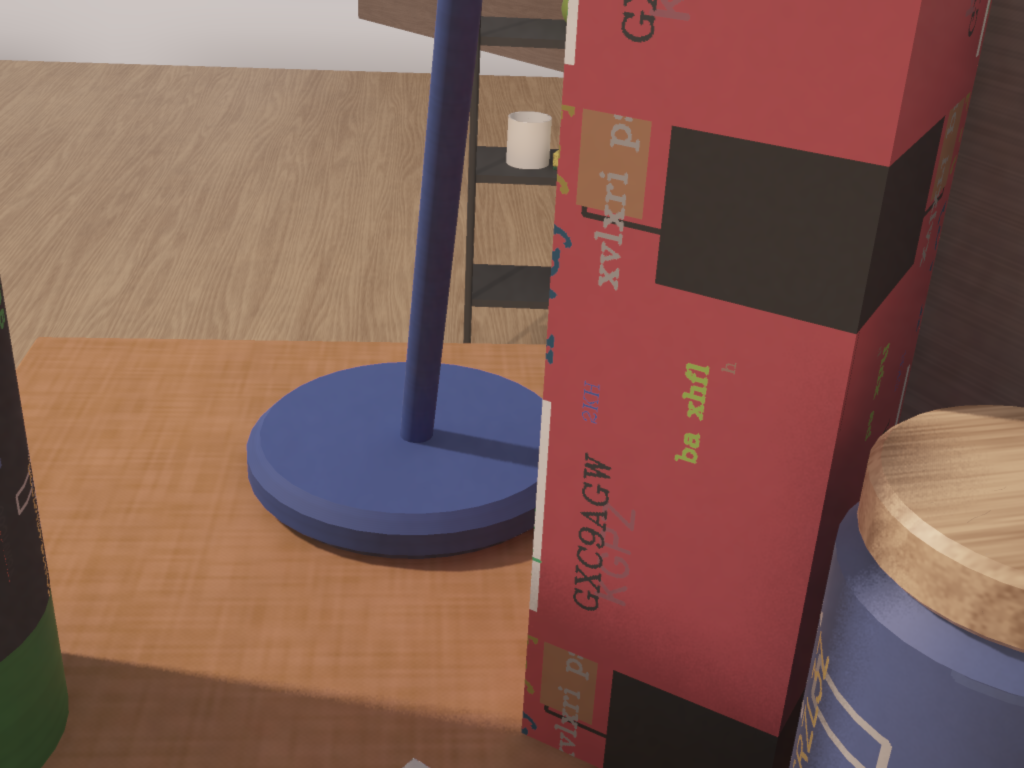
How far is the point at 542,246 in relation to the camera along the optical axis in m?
3.036

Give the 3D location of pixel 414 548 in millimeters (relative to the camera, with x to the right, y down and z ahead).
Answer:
(-32, 53, 393)

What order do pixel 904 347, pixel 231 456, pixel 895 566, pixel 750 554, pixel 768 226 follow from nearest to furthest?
pixel 895 566, pixel 768 226, pixel 750 554, pixel 904 347, pixel 231 456

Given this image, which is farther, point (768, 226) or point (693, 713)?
point (693, 713)

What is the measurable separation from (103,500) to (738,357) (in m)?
0.260

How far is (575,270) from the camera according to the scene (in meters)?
0.264

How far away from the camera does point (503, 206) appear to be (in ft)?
10.798

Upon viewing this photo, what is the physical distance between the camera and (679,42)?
0.763 feet

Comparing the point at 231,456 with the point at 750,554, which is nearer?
the point at 750,554

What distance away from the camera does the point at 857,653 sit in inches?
8.64

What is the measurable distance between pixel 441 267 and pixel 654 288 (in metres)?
0.134

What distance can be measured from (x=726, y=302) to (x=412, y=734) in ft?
0.510

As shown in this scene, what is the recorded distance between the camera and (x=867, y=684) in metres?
0.218

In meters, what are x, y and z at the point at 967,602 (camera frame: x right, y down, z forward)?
(0.075, 0.036, 0.199)

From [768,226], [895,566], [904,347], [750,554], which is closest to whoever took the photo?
[895,566]

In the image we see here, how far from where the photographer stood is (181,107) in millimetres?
4030

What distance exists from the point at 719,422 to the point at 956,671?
77mm

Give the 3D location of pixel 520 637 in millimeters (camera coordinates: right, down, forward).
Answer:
(3, 77, 367)

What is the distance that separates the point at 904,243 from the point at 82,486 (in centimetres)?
30.1

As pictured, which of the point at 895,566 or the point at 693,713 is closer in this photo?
the point at 895,566

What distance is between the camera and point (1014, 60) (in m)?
0.270

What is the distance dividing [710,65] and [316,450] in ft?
0.776

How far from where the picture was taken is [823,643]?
235 mm
